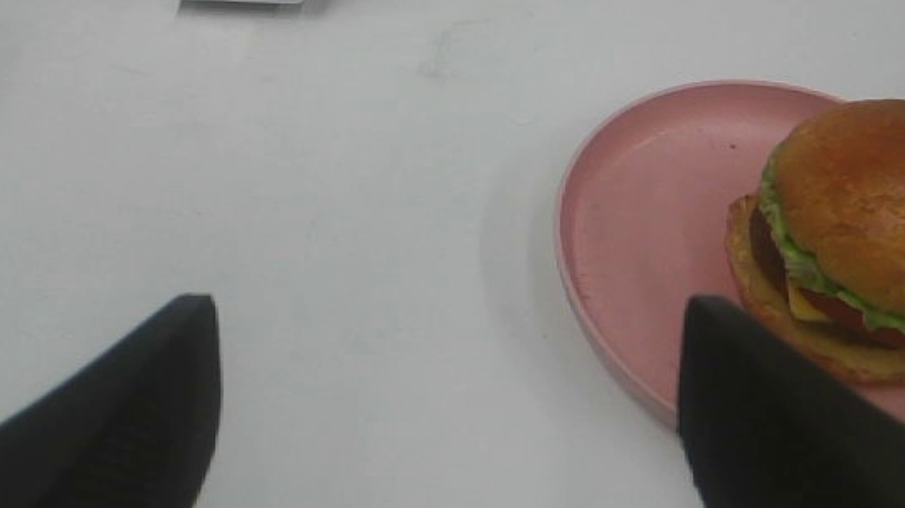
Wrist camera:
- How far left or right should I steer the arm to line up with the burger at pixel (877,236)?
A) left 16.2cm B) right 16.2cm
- B) right 16.2cm
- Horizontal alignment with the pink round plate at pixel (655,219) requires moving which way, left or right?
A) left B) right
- B) right
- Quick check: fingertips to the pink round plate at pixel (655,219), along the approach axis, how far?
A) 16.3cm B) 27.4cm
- B) 27.4cm
